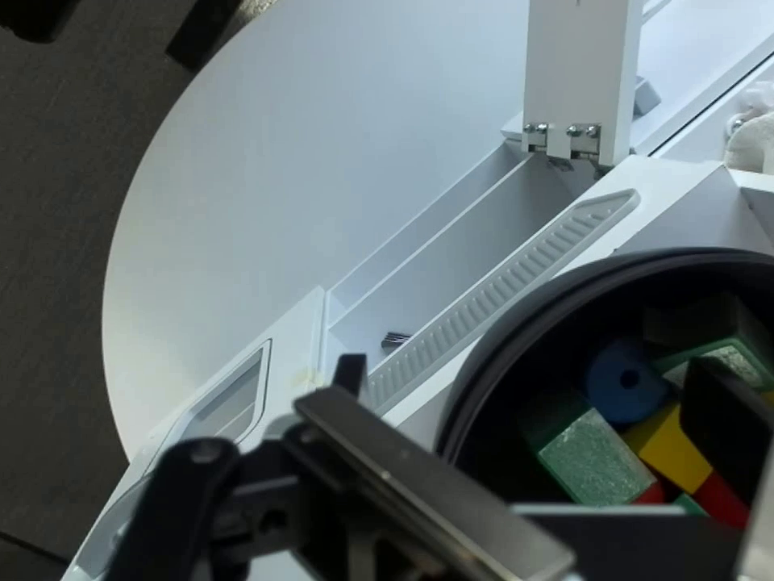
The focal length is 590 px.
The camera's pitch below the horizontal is 73°.
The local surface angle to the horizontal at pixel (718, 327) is 80°.
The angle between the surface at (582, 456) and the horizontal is 10°.
